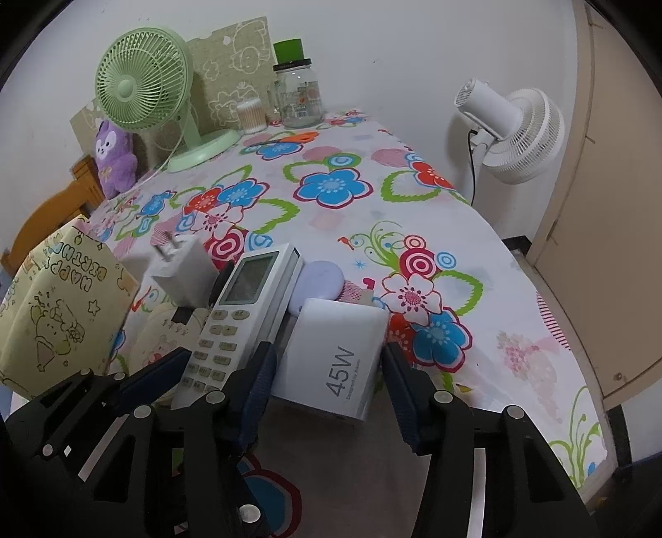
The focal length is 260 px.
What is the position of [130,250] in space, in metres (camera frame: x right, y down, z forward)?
(-0.254, -0.043, 0.253)

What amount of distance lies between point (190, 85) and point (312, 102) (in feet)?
0.754

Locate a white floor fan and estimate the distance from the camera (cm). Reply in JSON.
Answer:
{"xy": [513, 133], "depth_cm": 39.4}

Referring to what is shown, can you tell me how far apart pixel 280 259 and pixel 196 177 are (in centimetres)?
32.2

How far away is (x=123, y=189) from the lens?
0.437 m

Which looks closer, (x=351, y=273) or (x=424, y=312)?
(x=424, y=312)

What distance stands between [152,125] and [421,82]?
62.6 centimetres

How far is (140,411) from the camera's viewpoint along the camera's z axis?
61 mm

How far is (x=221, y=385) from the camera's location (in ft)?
0.354

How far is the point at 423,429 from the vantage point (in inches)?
2.60

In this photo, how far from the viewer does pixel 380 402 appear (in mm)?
119

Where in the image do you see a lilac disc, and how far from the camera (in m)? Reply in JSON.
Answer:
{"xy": [319, 282], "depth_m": 0.158}

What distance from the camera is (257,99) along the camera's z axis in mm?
421

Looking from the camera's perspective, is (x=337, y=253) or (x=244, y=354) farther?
(x=337, y=253)

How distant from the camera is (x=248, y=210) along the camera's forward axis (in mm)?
250

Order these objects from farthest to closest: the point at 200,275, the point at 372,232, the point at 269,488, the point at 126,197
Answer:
the point at 126,197
the point at 372,232
the point at 200,275
the point at 269,488

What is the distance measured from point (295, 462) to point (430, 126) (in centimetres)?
77.1

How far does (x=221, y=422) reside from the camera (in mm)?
67

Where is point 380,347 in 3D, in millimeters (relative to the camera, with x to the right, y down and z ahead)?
(22, 28, 107)
